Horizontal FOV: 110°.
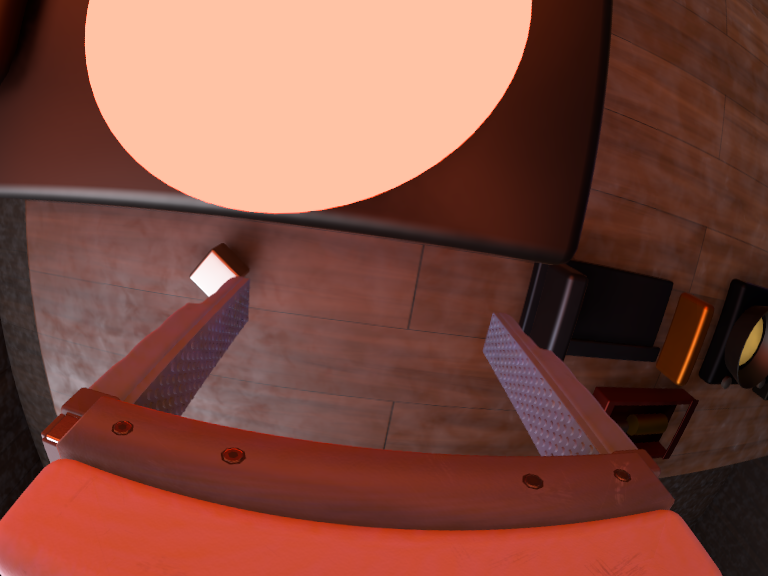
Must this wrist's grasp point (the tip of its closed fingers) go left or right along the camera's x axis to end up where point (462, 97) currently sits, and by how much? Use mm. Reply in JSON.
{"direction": "right", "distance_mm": 45}

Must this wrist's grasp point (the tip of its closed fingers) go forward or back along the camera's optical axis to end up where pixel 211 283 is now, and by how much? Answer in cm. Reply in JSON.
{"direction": "forward", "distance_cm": 22.6}

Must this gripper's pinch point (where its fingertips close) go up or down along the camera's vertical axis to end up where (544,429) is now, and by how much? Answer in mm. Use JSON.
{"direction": "down", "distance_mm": 37}

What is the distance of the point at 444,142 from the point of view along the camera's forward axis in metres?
0.183

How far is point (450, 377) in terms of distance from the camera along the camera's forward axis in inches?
20.73

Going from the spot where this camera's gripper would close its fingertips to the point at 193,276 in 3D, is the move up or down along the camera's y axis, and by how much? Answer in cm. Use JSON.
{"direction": "up", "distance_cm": 2.9}

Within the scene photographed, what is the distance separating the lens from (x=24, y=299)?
1.327 m

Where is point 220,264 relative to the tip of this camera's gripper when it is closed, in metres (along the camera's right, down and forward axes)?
(-0.178, -0.042, 0.220)

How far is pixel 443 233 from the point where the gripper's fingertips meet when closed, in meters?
0.065

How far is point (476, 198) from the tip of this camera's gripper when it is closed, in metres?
0.090

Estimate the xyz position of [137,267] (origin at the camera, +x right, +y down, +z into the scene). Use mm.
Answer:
(-329, -27, 463)

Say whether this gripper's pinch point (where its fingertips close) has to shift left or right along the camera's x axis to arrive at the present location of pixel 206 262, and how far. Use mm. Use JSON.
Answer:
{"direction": "left", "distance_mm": 196}

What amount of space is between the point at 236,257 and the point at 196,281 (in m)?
0.057

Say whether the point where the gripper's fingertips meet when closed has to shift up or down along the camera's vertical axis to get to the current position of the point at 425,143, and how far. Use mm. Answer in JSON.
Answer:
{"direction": "up", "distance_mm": 84}

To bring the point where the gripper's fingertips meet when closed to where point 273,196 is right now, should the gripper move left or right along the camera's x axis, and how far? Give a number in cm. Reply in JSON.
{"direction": "left", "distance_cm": 4.7}

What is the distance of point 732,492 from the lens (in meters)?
1.817

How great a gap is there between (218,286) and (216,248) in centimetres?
4.4

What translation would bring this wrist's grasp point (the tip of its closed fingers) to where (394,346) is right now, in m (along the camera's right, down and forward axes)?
(0.021, 0.060, 0.301)

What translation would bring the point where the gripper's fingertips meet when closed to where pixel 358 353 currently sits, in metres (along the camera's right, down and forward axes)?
(-0.026, 0.069, 0.303)

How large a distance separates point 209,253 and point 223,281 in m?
0.036
